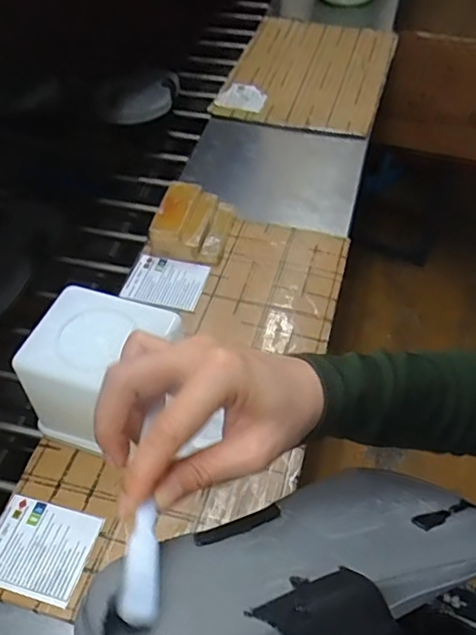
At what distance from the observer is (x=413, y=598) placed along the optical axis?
257mm

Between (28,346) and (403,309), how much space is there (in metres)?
1.590

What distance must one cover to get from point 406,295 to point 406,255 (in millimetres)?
152

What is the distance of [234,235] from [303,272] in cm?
10.2

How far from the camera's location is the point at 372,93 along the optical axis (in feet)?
3.101

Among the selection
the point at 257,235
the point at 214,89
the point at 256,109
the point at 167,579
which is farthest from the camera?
the point at 214,89

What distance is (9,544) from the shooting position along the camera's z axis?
1.338ft

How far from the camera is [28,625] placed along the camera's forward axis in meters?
0.367

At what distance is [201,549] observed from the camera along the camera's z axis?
24.6cm

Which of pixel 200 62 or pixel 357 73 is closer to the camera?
pixel 357 73

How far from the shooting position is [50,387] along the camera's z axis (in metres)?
0.414

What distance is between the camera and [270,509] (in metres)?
0.293

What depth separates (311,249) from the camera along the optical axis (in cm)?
67.5

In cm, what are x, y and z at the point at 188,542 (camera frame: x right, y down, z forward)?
(-2.4, 11.1, 25.0)

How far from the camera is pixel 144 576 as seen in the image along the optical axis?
198 millimetres

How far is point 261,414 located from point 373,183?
1763 mm

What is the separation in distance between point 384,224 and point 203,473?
1.776m

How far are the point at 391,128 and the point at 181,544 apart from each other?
1.608 meters

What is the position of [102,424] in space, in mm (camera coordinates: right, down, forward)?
(-62, 50, 242)

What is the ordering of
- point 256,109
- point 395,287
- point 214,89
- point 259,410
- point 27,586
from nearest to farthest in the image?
1. point 259,410
2. point 27,586
3. point 256,109
4. point 214,89
5. point 395,287

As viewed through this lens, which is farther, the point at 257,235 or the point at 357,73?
the point at 357,73

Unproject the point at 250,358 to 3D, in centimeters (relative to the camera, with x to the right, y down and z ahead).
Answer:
(0.6, 2.1, 25.9)

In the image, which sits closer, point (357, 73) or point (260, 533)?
point (260, 533)
